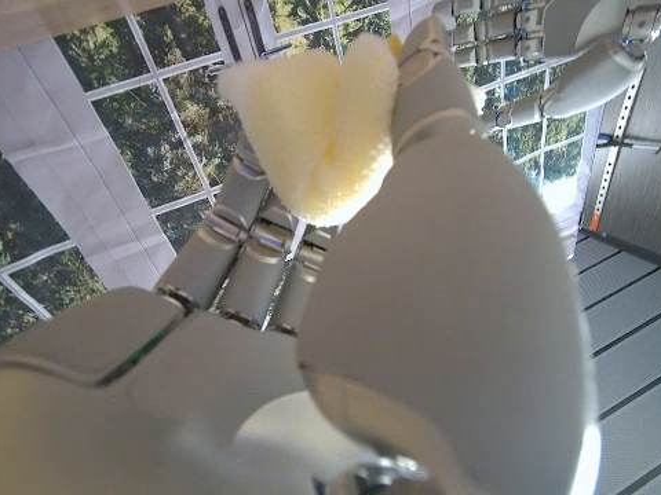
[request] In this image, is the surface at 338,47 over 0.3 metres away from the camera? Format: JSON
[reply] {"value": true}
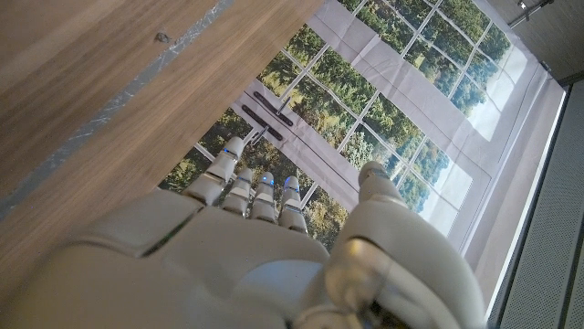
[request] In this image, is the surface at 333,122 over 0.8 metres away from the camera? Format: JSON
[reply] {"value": false}
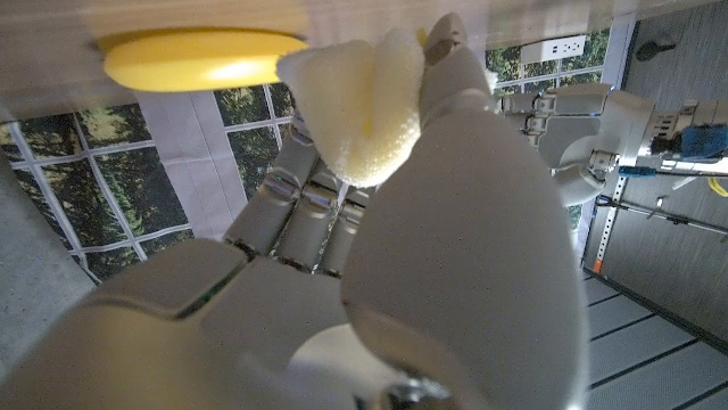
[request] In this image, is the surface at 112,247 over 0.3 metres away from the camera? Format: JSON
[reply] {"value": true}
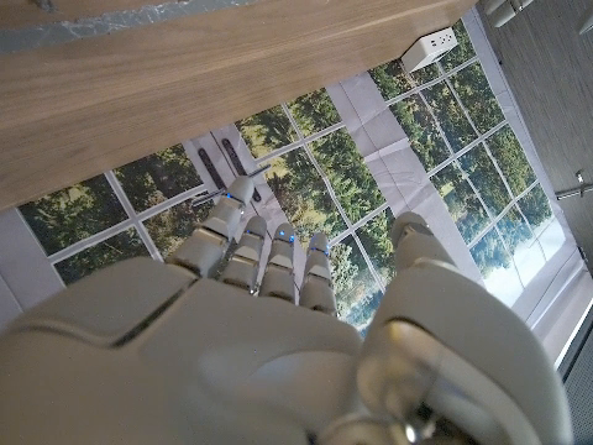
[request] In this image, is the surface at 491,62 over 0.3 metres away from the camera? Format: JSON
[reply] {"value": true}
